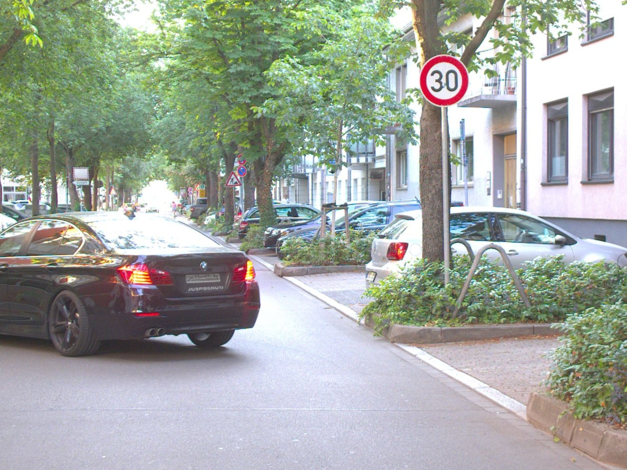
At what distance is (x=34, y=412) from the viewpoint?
992 cm

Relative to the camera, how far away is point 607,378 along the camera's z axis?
8.73 meters

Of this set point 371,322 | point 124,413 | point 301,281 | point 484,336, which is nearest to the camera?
point 124,413

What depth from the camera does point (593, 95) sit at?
30262 mm

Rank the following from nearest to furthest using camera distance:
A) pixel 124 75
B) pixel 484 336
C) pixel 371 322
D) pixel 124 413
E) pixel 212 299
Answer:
1. pixel 124 413
2. pixel 212 299
3. pixel 484 336
4. pixel 371 322
5. pixel 124 75

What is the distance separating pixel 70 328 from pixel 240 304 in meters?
1.76

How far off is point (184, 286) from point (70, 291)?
3.90 ft

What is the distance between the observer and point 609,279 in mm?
15948

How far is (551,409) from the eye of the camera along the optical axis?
9.43 m

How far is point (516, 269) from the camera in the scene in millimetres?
17258

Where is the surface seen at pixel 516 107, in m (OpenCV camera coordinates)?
(5.53, -3.45, 37.47)

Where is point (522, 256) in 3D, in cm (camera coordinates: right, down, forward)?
(283, 29, 1863)

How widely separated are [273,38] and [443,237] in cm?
2528

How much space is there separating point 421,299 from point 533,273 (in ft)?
6.88

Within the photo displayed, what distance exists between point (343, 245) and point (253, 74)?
488 inches

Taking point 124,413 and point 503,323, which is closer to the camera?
point 124,413

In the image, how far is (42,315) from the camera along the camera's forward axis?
14.4 metres

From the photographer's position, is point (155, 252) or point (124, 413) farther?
point (155, 252)

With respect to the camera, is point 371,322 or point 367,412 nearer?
point 367,412

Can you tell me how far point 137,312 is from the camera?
13.0 meters

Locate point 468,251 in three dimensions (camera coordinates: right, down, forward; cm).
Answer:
(208, 23, 1847)

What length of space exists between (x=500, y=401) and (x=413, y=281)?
547 centimetres

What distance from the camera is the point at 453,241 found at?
16526mm
